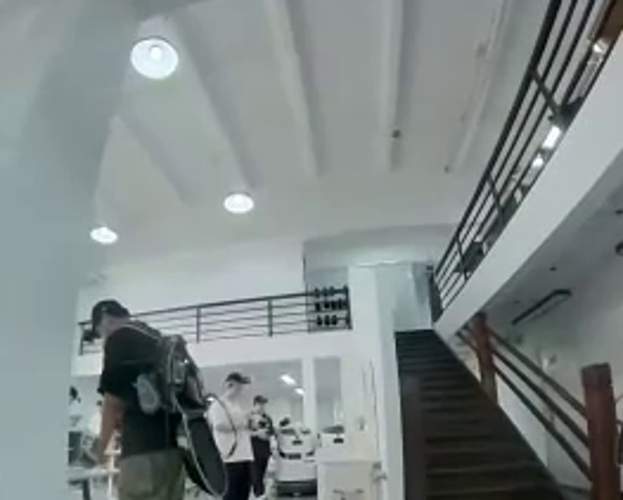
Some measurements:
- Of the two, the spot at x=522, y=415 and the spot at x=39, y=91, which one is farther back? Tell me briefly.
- The spot at x=522, y=415 is deeper.
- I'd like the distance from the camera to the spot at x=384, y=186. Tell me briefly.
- The depth is 7.80 metres.
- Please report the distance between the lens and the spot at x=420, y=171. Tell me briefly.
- Maybe 7.96 metres.
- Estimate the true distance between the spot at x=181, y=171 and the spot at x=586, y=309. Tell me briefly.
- Just about 6.98 metres.
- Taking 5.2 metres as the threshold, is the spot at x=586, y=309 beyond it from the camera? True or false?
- false
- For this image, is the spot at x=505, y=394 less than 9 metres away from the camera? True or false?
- true
